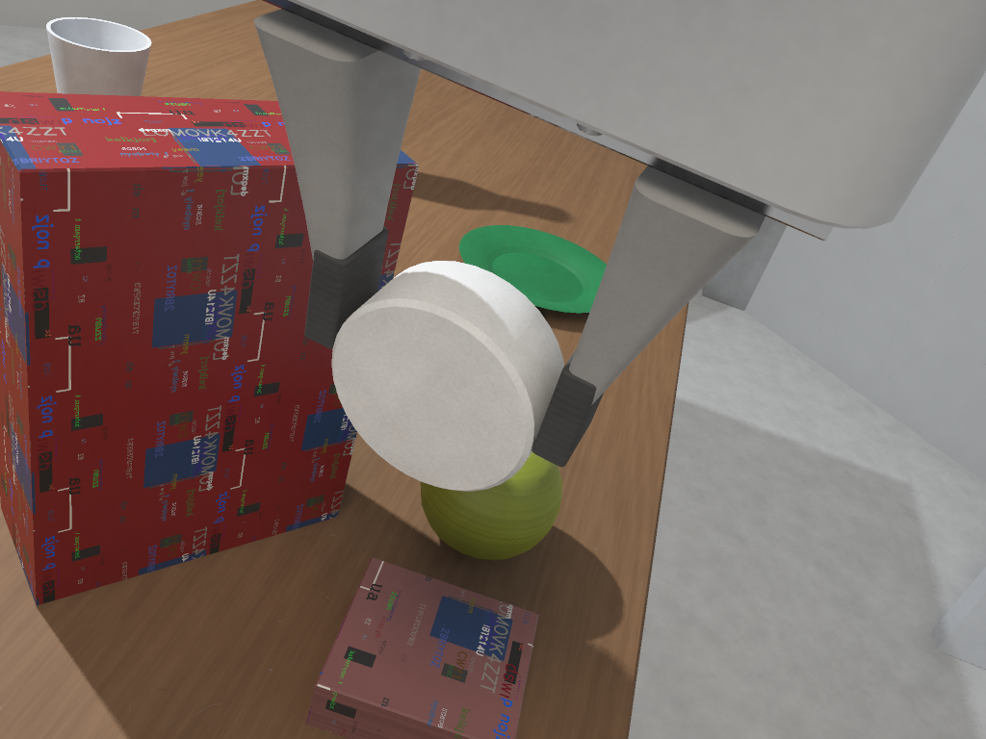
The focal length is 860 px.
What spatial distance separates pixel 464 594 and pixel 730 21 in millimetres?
330

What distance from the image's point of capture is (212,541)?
42.0 centimetres

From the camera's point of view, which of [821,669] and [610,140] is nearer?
[610,140]

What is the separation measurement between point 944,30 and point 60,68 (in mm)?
754

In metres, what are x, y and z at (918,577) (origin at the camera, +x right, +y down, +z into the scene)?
(0.976, 0.478, 1.978)

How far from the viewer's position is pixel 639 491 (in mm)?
558

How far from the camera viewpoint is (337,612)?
41.8 centimetres

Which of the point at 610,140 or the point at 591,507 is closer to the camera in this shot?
the point at 610,140

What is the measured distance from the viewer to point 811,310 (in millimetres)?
2726

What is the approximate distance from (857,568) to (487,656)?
179.7cm

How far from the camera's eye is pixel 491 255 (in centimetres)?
76.7

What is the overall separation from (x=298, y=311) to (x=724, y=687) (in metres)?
1.432

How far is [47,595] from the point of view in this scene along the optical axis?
0.377 metres

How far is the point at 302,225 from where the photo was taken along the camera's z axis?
1.116 ft

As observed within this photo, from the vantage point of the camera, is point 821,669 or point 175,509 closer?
point 175,509

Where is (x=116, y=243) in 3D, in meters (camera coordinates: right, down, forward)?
(-0.130, -0.044, 0.299)

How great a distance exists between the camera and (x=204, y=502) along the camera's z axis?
401 mm
